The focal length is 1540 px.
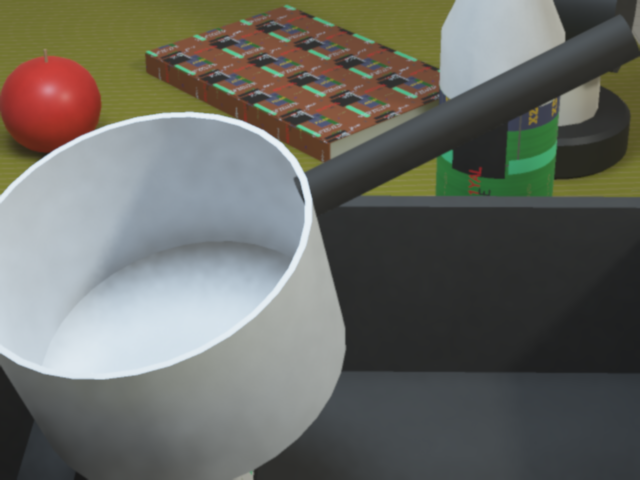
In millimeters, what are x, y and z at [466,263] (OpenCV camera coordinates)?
(87, 14, 914)

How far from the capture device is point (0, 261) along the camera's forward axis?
0.768 m

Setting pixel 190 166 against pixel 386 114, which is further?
pixel 386 114

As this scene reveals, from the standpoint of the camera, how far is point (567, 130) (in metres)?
1.173

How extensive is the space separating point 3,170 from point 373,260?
402mm

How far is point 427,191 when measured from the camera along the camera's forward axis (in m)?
1.163

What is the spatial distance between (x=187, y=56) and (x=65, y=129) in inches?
7.38

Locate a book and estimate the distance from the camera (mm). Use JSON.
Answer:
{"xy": [300, 80], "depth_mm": 1292}

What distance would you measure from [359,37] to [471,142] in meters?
0.440

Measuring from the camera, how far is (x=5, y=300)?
0.772 meters

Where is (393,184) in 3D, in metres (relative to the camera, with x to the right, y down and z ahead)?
(0.056, -0.042, 1.173)

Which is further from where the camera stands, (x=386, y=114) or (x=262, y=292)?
(x=386, y=114)

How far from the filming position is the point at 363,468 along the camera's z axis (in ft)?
2.860

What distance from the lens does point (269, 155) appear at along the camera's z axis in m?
0.764

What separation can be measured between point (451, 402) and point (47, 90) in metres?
0.436

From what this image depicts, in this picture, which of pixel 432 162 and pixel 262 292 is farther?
pixel 432 162

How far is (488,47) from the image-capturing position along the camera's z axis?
919 millimetres

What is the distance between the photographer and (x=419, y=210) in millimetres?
896
